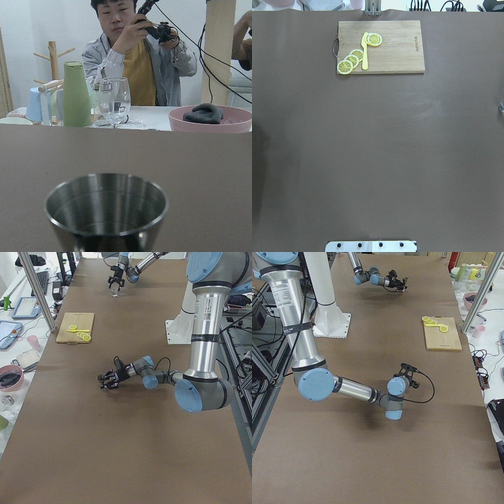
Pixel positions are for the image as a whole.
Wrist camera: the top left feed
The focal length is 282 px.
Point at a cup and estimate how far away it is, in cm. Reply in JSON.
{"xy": [106, 222], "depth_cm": 13.4}
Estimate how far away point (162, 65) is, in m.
1.25
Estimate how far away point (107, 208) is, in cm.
13.3
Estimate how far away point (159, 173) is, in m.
0.39
